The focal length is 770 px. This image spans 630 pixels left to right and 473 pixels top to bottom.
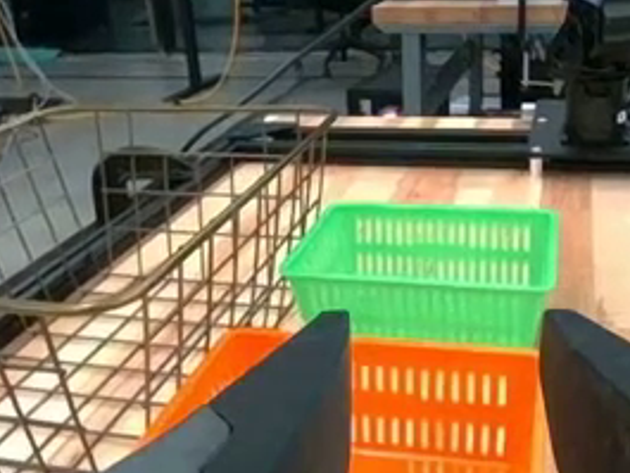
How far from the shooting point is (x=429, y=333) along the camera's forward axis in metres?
0.401

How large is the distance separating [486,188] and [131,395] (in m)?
0.385

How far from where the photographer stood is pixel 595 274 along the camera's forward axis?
1.709 feet

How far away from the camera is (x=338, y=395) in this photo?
89 millimetres

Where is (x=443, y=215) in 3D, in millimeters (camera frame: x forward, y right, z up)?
(481, 82, 14)

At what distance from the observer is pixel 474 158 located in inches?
29.72

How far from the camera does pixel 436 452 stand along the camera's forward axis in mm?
359

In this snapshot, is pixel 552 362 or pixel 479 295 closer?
pixel 552 362

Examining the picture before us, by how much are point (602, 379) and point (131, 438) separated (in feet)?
1.165

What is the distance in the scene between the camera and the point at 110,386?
450mm

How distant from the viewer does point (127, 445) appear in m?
0.397

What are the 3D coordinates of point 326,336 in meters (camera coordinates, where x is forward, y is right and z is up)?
(0.095, 0.002, -0.012)

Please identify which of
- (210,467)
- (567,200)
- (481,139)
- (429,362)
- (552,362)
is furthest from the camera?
(481,139)

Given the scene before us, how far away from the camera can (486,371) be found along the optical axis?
341mm

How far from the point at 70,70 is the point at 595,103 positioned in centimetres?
456.0

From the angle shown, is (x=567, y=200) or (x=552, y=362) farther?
(x=567, y=200)

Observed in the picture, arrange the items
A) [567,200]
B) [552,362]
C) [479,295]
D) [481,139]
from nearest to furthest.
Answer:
[552,362]
[479,295]
[567,200]
[481,139]

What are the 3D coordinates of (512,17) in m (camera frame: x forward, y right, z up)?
(1.987, 0.525, 0.579)

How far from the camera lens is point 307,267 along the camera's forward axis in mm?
457

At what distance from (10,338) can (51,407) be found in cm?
8.6

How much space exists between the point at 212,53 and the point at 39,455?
4.488 m

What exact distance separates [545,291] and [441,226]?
0.119m

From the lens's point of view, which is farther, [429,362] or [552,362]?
[429,362]
